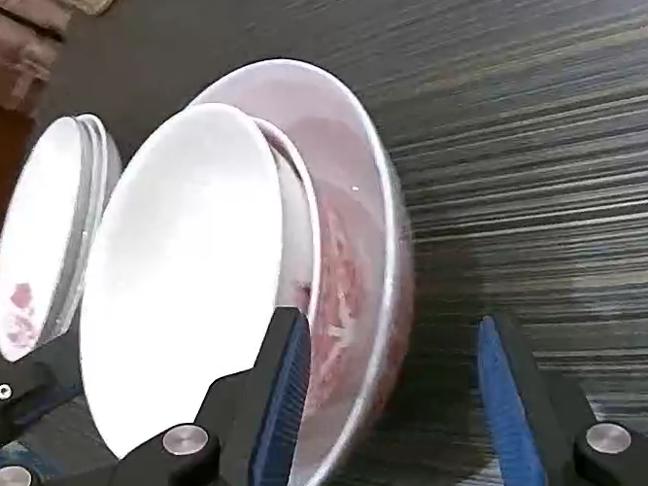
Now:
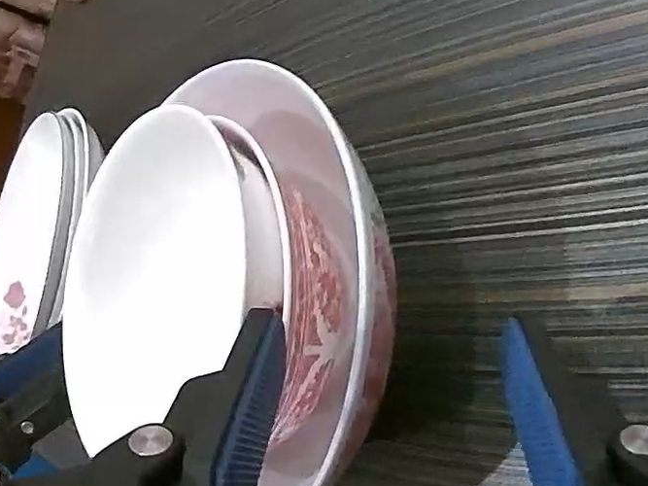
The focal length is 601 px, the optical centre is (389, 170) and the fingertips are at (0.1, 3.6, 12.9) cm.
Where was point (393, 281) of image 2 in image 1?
[413, 272]
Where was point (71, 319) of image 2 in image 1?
[89, 315]
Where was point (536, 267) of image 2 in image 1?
[539, 259]
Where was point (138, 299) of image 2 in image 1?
[162, 286]
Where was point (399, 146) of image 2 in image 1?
[411, 151]
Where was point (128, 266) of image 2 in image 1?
[157, 260]
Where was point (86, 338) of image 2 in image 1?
[107, 335]
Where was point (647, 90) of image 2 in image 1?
[641, 99]
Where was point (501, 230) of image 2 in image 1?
[505, 227]
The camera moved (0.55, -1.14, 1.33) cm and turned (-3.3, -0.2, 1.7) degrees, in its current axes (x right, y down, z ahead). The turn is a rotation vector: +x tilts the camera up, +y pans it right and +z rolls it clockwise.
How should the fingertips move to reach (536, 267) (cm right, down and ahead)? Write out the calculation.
Match in image 1: (539, 259)
Lens distortion: small
Without the rotation = (539, 259) rotated by (3.3, 0.2, -1.7) degrees = (542, 219)
Parallax in y = 219 - 267 = -48 px
Pixels from centre = 219 - 170 = 49 px
Depth = (focal length * move down - pixels from centre * move ahead) / parallax = (601 * (-1.14) - 49 * 1.33) / (-48) = (-685.14 - 65.17) / (-48) = -750.31 / (-48) = 15.6 cm
Right of the camera: about 4.0 cm
Down from the camera: about 2.6 cm
Offset = (right, down, depth) - fingertips = (4.0, 2.6, 15.6) - (0.1, 3.6, 12.9) = (3.9, -1.0, 2.7) cm
If I closed now, would that point be between the fingertips? no
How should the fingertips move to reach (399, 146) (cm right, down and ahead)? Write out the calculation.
Match in image 1: (411, 151)
Lens distortion: small
Without the rotation = (411, 151) rotated by (3.3, 0.2, -1.7) degrees = (412, 116)
Parallax in y = 116 - 146 = -30 px
Pixels from centre = 116 - 170 = -54 px
Depth = (focal length * move down - pixels from centre * move ahead) / parallax = (601 * (-1.14) - (-54) * 1.33) / (-30) = (-685.14 - (-71.82)) / (-30) = -613.32 / (-30) = 20.4 cm
Right of the camera = (x - centre x) * depth / focal length = (399 - 389) * 20.4 / 601 = 0.3 cm
Down from the camera = (y - centre y) * depth / focal length = (146 - 170) * 20.4 / 601 = -0.8 cm
Offset = (right, down, depth) - fingertips = (0.3, -0.8, 20.4) - (0.1, 3.6, 12.9) = (0.2, -4.4, 7.5) cm
If I closed now, would that point be between the fingertips? no
